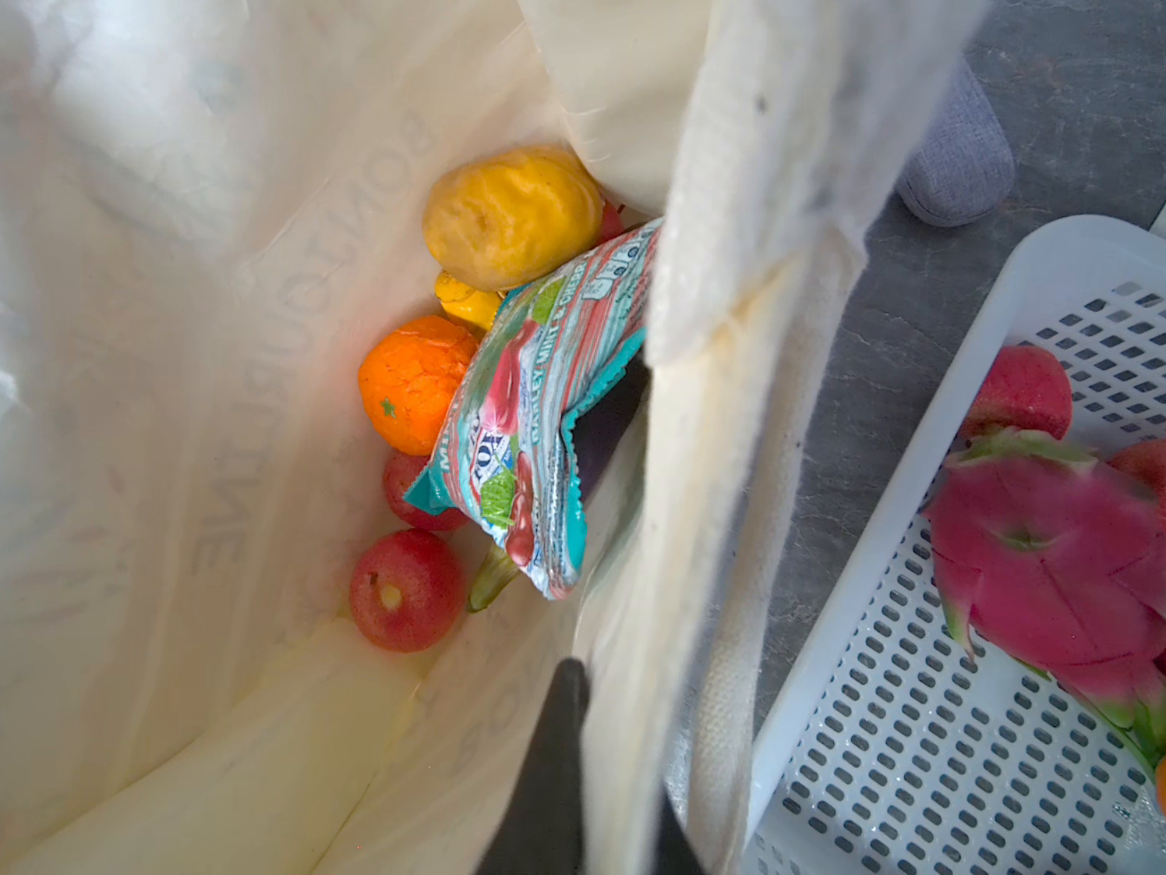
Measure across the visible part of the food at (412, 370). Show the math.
Actual size ≈ 6.1 cm
Edges: (383, 437), (438, 315)
Size in the image = √((438 − 383)² + (437 − 315)²) = 134 px
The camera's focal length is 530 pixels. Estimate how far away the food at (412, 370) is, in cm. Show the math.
Depth = focal length × actual size ÷ size in the image = 530 × 6.1 ÷ 134 = 24.1 cm
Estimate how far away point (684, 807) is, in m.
0.08
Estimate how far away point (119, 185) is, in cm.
14.1
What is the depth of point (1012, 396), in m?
0.27
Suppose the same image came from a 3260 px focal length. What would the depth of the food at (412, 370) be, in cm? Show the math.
Depth = focal length × actual size ÷ size in the image = 3260 × 6.1 ÷ 134 = 148.4 cm
